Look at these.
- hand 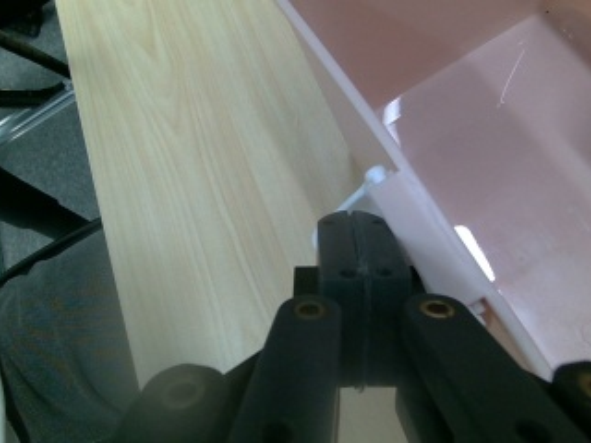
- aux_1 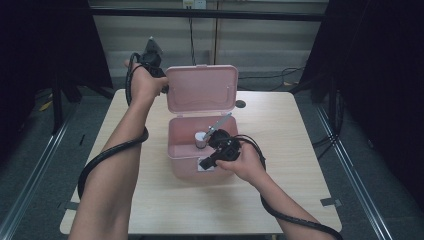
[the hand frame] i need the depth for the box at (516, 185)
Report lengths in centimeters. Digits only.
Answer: 19.4
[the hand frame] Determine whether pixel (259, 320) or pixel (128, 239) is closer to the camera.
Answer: pixel (259, 320)
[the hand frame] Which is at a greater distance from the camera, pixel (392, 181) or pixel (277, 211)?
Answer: pixel (277, 211)
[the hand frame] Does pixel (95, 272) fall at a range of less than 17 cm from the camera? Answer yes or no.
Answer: No
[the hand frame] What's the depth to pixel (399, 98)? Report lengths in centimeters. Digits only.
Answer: 22.5
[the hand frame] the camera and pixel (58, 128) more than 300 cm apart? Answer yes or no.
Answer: No
